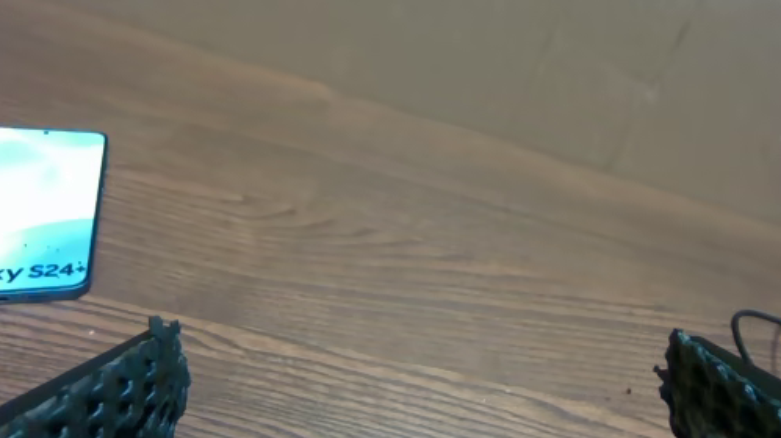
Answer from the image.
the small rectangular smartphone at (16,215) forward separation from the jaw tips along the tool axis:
18 cm
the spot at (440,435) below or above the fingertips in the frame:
below
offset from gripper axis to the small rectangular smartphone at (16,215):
24 cm to the left, 8 cm down
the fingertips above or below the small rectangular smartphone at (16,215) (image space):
below
